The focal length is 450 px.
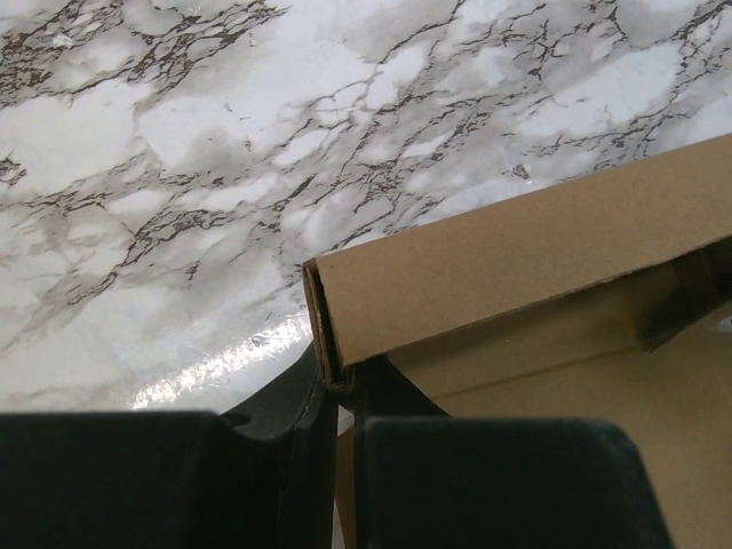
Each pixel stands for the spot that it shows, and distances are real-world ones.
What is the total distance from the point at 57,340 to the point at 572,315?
0.192 meters

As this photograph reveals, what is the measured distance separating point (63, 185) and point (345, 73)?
120mm

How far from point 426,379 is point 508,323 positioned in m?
0.037

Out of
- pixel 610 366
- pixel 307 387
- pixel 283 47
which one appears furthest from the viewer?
pixel 283 47

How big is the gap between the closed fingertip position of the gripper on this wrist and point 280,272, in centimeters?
4.0

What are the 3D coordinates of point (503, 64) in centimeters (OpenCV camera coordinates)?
(5.5, -8.8, 18.1)

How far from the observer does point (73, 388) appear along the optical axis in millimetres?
164

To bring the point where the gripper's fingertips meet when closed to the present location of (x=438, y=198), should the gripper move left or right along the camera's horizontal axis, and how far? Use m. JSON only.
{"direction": "right", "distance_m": 0.033}

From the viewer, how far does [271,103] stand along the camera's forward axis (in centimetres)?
17.9

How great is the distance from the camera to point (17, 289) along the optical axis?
169 mm

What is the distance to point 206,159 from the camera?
176 millimetres

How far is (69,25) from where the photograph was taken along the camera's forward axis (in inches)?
7.23

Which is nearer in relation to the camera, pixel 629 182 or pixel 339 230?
pixel 629 182

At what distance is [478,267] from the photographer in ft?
0.290

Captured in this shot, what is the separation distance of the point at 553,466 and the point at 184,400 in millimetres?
158

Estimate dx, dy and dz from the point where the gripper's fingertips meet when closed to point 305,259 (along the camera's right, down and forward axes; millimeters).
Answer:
(-18, -27, 21)

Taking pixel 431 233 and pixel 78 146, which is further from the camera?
pixel 78 146

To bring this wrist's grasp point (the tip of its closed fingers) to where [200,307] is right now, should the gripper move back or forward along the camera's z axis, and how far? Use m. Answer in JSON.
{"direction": "forward", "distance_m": 0.019}

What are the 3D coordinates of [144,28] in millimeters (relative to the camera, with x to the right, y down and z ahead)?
(-93, -104, 183)

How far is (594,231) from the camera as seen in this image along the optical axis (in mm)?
90

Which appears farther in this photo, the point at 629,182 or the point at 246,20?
the point at 246,20

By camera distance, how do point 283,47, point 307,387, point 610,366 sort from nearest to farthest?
point 307,387, point 610,366, point 283,47

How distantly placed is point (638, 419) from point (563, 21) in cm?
16.0

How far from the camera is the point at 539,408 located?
0.158 metres

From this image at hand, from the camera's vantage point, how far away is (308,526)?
0.067m

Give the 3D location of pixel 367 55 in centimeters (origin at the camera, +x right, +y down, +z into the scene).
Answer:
(-0.1, -9.2, 18.2)

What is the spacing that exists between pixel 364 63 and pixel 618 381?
0.512 ft
